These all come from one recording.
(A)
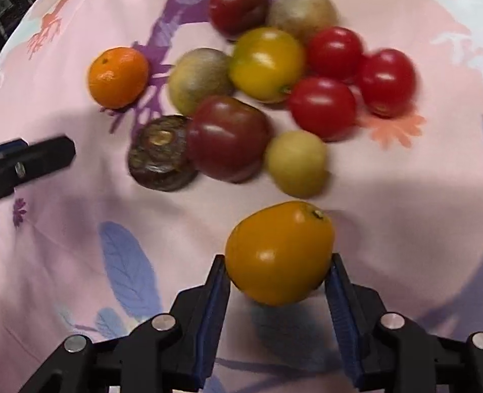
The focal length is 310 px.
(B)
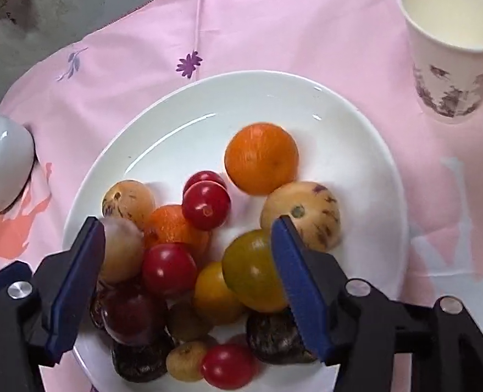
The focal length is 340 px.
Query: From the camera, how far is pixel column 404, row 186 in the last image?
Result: 19.6 cm
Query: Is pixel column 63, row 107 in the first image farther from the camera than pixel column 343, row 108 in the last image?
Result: yes
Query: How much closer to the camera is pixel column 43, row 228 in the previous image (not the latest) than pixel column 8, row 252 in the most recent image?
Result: 12.5 cm
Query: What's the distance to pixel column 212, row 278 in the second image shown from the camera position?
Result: 18.6 cm
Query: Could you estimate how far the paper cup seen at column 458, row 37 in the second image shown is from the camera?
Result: 16.6 cm
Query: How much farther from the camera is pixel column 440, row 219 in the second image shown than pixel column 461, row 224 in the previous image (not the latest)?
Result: 6.7 cm
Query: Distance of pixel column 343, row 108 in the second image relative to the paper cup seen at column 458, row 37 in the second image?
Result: 9.4 cm
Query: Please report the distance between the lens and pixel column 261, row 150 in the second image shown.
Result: 19.8 cm
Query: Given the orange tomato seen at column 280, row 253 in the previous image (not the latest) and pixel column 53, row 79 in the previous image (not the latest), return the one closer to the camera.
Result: the orange tomato seen at column 280, row 253 in the previous image (not the latest)
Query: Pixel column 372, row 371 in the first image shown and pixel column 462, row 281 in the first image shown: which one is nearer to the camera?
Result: pixel column 372, row 371 in the first image shown
